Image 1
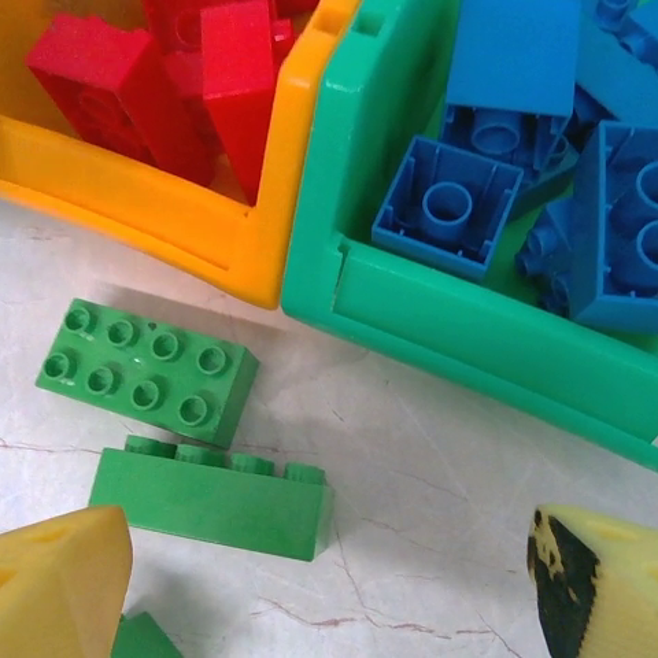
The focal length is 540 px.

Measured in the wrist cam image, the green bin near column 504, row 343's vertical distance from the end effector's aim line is 10 millimeters up.
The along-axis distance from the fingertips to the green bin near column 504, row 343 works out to 53 millimeters.
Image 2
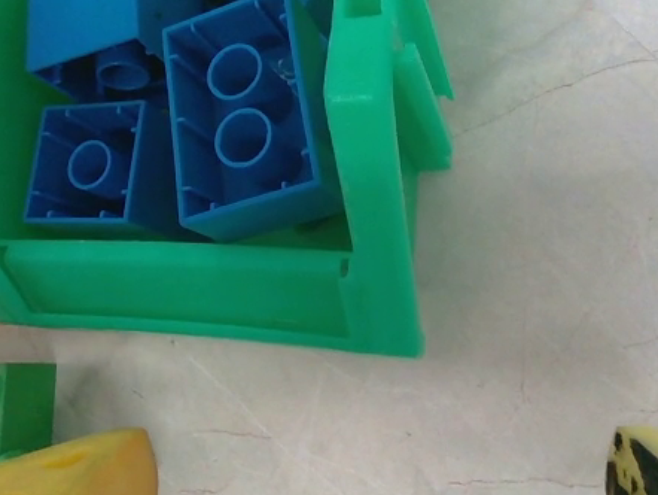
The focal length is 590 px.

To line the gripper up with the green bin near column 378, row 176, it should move 0 millimeters to the left and 37 millimeters up.
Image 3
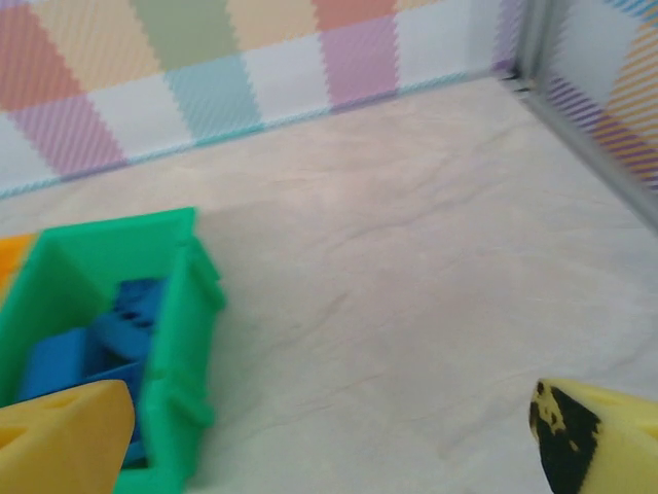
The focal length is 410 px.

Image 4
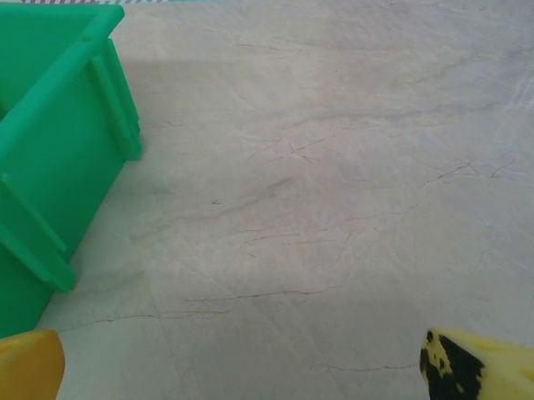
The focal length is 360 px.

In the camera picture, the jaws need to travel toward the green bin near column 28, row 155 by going up.
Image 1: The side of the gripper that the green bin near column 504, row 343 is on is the right.
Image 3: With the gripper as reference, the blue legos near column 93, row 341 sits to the left.
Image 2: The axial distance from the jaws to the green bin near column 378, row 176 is 27 millimeters.
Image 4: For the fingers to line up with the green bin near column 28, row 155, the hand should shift 82 millimeters to the left.
